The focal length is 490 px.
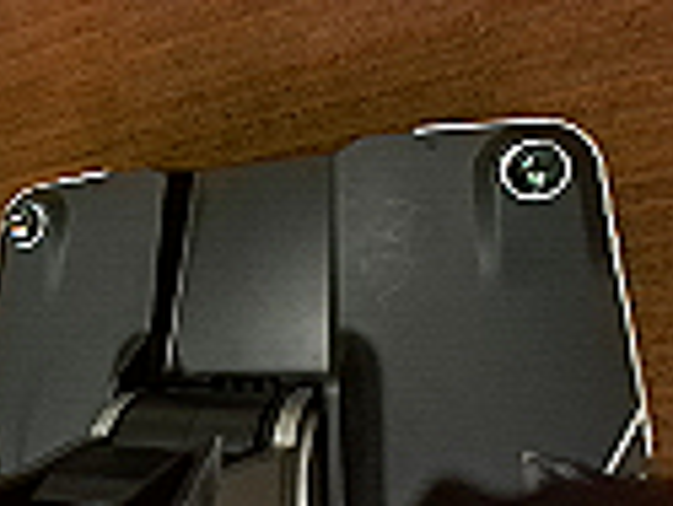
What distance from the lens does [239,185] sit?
0.549 m

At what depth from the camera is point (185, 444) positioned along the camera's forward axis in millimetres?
343

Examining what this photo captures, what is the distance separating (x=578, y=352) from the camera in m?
0.391

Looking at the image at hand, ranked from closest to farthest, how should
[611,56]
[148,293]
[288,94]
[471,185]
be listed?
[471,185] → [148,293] → [611,56] → [288,94]

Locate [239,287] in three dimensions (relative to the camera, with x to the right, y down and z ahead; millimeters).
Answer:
(-101, 37, 505)

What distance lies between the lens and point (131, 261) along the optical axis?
0.507 m

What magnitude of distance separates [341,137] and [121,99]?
40.3 centimetres

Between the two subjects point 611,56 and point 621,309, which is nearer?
point 621,309

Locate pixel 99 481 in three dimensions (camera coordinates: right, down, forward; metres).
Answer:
(-0.124, 0.120, 0.249)

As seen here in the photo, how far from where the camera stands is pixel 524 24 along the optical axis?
0.671m

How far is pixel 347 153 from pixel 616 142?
0.372 meters

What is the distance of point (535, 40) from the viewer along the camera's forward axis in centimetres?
66.5

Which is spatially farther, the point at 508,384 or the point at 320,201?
the point at 320,201

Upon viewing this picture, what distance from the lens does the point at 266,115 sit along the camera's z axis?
0.748 m

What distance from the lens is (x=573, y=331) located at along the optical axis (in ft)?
1.294

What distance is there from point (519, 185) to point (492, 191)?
0.072ft

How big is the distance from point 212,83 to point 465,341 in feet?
1.951

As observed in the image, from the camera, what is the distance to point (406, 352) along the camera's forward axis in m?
0.410

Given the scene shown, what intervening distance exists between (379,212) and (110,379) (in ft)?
1.022

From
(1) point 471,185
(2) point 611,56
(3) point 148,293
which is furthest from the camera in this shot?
(2) point 611,56

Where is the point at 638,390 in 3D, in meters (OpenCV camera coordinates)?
(0.223, 0.102, 0.372)

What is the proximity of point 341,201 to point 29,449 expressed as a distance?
0.410 m

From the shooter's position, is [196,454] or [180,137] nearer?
[196,454]
